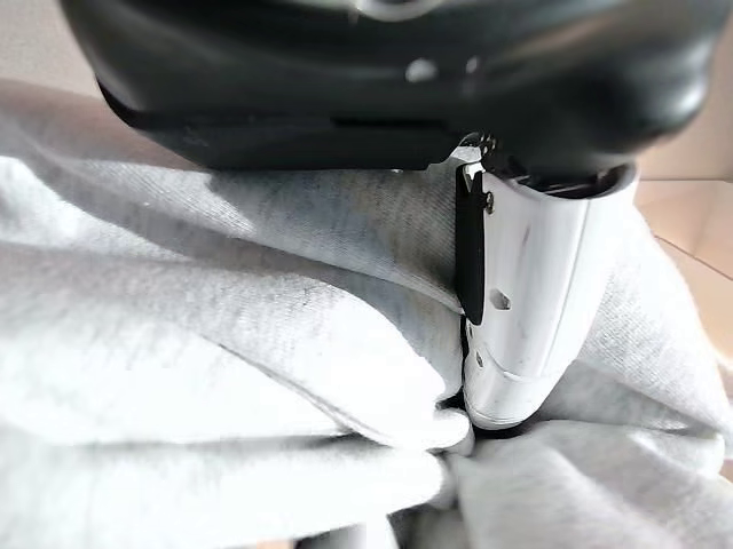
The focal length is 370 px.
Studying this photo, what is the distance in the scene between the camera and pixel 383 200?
8.4cm

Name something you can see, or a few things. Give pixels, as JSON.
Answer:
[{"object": "cloth", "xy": [230, 379]}]

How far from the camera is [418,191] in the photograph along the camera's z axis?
8.3 cm

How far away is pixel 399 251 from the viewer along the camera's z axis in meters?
0.084

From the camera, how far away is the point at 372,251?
84 millimetres

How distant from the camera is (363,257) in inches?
3.29

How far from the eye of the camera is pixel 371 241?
0.275 feet
